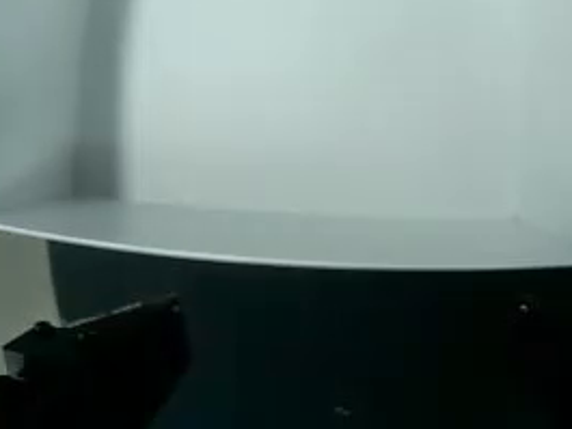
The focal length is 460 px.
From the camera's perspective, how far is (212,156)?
0.352 meters

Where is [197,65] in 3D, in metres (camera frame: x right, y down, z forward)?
(-0.072, -0.115, 0.341)

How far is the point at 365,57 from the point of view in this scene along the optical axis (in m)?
0.325

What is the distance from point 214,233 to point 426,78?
0.636ft

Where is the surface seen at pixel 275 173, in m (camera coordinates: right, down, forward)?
(-0.008, -0.031, 0.348)

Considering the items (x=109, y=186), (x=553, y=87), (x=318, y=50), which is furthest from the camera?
(x=109, y=186)

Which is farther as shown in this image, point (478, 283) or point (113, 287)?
point (113, 287)

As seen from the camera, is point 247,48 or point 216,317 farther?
point 216,317

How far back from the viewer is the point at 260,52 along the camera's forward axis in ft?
1.095

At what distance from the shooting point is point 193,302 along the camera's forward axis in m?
0.372

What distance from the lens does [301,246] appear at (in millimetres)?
251

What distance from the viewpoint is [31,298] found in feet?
3.198

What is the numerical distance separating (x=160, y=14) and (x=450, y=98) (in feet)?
0.795

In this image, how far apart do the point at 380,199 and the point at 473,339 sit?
145 millimetres

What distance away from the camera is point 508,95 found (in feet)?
1.038

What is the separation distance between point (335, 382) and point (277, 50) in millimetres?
275

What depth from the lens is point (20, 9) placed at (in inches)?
10.12

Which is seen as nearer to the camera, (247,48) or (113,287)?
(247,48)

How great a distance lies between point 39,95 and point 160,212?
0.428ft

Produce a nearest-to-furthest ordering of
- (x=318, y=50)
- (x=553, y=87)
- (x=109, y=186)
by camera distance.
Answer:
1. (x=553, y=87)
2. (x=318, y=50)
3. (x=109, y=186)

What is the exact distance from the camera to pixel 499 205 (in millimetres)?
332

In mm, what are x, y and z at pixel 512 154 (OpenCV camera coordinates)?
(177, -44, 324)

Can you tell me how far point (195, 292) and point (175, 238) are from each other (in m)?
0.131
